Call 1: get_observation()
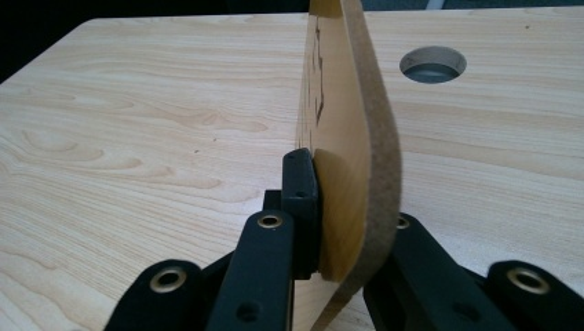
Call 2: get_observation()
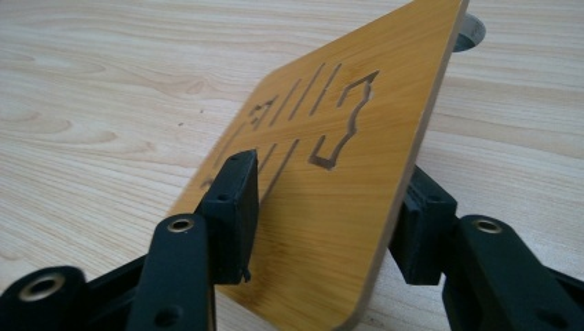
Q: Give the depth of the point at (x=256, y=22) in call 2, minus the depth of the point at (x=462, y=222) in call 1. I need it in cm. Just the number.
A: 10.2
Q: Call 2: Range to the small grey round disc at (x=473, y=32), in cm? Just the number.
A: 22.6
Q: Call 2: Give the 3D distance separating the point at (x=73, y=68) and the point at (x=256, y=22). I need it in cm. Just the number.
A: 17.7
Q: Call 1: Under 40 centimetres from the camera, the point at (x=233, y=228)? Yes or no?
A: yes
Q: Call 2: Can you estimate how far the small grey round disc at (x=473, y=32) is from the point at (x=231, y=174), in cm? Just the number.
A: 23.2
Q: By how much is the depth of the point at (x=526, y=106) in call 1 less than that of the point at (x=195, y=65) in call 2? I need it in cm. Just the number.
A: 4.8
